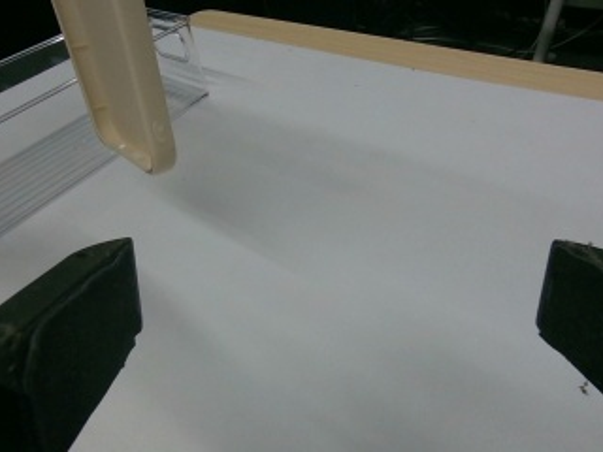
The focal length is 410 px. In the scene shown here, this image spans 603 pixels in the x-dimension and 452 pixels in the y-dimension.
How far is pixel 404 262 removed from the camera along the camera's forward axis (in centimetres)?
24.0

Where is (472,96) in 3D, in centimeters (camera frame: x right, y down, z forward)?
(14.5, -11.0, 34.8)

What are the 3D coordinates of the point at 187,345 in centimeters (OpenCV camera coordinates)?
(-6.1, 6.5, 22.0)

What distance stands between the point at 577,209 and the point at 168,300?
0.25 m

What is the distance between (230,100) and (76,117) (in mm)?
156

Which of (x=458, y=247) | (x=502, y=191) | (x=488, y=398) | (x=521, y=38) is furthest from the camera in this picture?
(x=521, y=38)

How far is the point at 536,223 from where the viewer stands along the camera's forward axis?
0.814 feet

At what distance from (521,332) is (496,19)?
1.89 m

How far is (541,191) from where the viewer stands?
0.27 meters

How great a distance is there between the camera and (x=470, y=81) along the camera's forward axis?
0.36 metres

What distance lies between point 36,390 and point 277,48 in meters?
0.47

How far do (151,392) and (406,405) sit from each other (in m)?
0.12

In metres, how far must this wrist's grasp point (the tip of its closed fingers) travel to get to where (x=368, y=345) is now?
0.11

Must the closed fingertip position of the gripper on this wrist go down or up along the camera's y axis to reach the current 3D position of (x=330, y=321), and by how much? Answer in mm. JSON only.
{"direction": "down", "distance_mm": 45}

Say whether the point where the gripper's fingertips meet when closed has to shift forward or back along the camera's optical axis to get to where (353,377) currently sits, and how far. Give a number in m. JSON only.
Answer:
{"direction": "forward", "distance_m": 0.086}

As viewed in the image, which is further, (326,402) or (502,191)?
(502,191)

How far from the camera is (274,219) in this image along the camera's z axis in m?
0.28

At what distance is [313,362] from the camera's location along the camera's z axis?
0.21 m

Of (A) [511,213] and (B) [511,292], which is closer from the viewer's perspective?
(B) [511,292]

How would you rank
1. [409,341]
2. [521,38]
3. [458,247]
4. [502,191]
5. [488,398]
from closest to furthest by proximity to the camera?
1. [488,398]
2. [409,341]
3. [458,247]
4. [502,191]
5. [521,38]

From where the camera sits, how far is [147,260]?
266mm

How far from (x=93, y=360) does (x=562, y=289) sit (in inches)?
3.54

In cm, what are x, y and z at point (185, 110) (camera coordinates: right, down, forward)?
(-11.0, -11.1, 39.1)

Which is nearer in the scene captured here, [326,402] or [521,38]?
[326,402]

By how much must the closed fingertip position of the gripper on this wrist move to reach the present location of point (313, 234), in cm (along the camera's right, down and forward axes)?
(-0.1, -0.1, 15.2)

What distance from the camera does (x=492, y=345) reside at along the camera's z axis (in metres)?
0.20

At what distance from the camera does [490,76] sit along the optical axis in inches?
16.07
